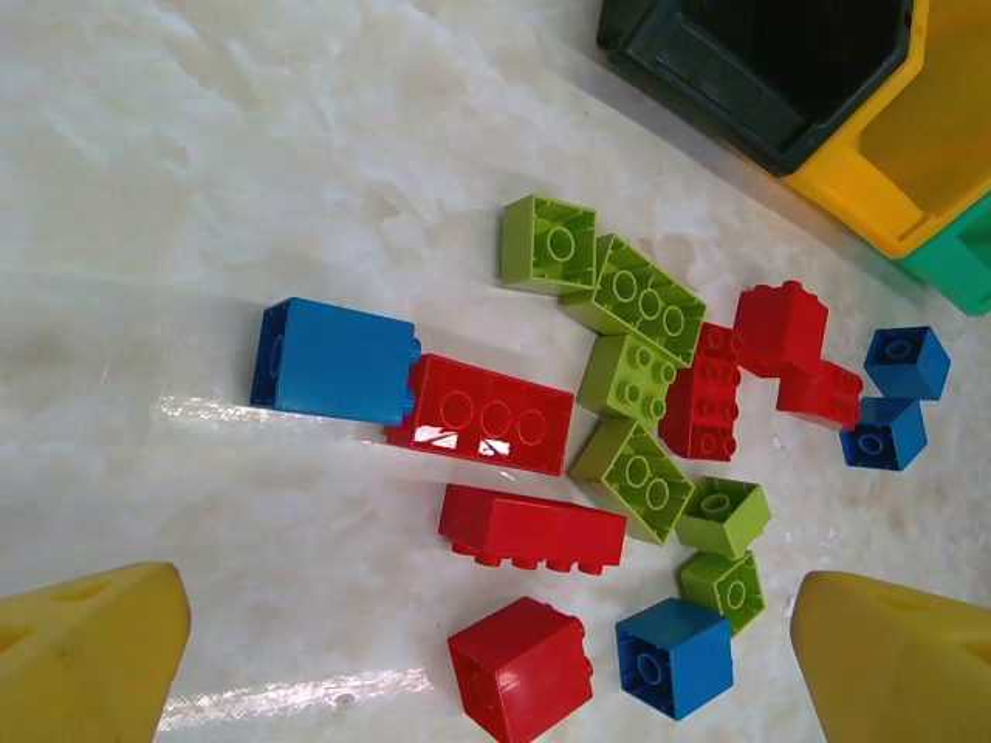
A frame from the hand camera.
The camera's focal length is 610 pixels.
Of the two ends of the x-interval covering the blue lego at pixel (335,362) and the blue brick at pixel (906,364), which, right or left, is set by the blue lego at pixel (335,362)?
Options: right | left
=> left
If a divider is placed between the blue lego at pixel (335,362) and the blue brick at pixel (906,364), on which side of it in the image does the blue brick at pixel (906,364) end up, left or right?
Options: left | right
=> right
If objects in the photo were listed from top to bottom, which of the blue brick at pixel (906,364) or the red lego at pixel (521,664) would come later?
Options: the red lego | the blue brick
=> the red lego
